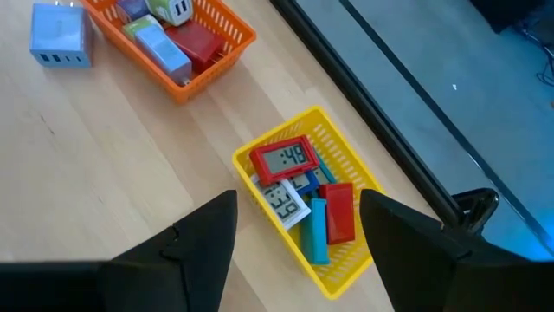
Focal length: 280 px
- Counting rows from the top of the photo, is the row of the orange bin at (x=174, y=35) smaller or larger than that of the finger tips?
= smaller
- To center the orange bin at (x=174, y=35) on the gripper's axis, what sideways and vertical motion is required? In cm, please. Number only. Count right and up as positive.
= (-12.3, 6.9)
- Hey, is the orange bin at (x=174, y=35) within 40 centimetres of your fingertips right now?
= yes
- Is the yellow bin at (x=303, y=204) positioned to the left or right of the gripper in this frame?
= right
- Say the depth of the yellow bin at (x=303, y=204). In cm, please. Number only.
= 27.3
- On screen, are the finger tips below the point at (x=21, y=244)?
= no
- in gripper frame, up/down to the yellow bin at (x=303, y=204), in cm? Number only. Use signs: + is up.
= -8.5
